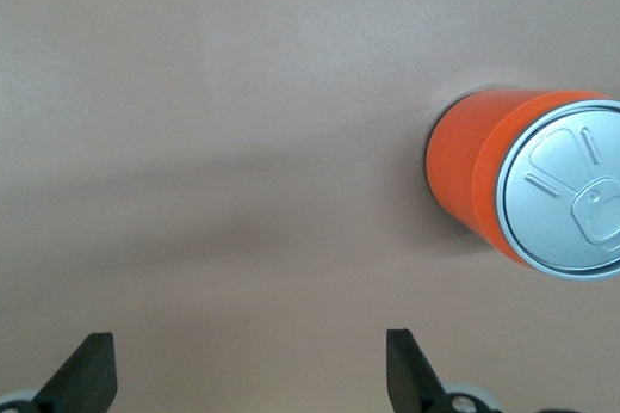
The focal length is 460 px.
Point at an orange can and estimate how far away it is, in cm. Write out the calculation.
Pixel: (547, 173)
Edge pixels: (543, 91), (543, 270)
Span in pixels = 270 - 91 = 179 px
True span: about 16.8 cm
Depth = focal length * true span / span in pixels = 460 * 16.8 / 179 = 43.2 cm
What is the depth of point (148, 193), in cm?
63.4
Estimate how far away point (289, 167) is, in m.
0.620
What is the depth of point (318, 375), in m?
0.670
